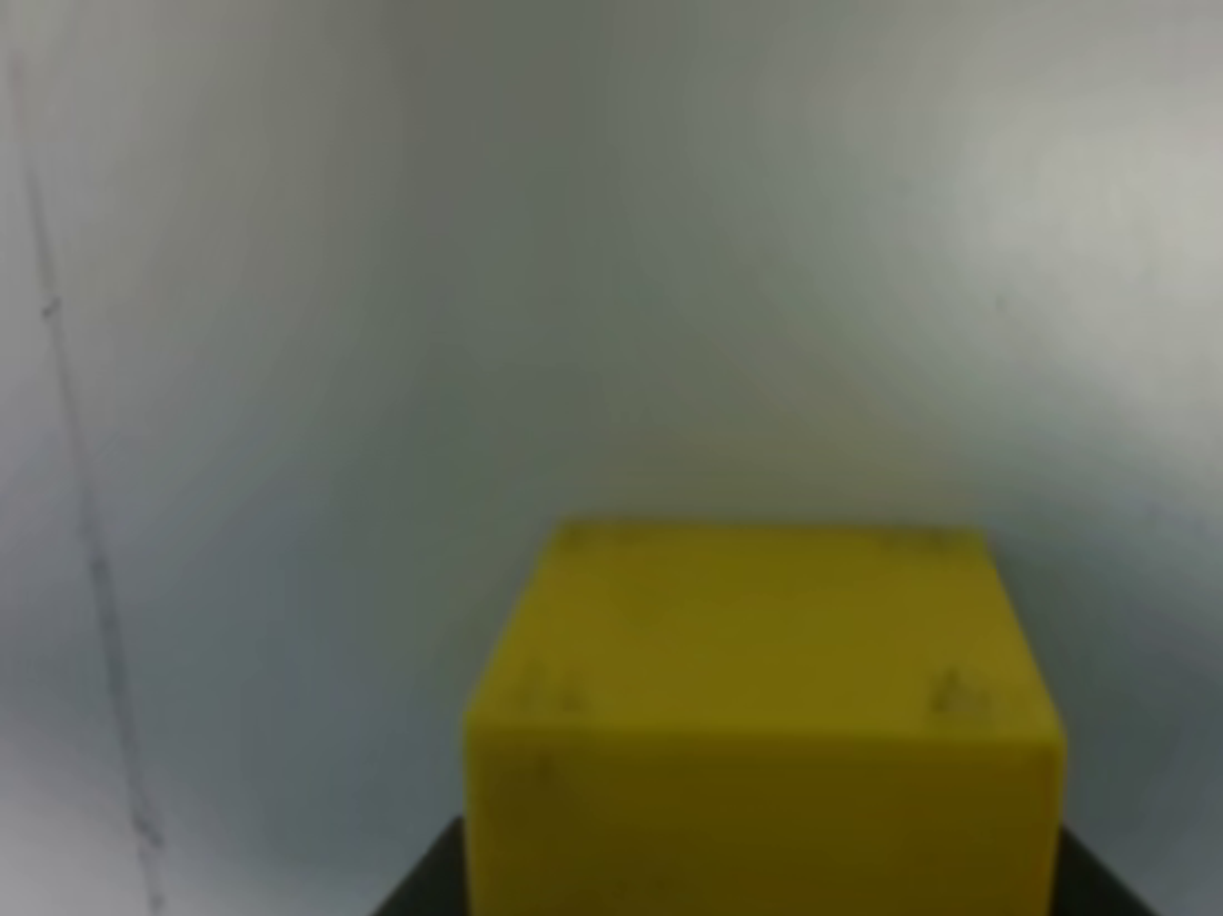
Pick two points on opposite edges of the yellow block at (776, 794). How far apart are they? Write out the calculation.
Real size ~ 3.9 cm
Opposite edges: (470, 794), (1059, 794)
Size in pixels = 1059 - 470 = 589 px
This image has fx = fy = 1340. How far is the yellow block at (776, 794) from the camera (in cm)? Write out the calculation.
Depth = focal length * real size / size in pixels = 1340 * 3.9 / 589 = 8.9 cm
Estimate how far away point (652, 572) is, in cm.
11.8
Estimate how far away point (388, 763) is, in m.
0.14
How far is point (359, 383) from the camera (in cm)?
12.9
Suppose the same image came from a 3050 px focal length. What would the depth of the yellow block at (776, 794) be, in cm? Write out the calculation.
Depth = focal length * real size / size in pixels = 3050 * 3.9 / 589 = 20.2 cm
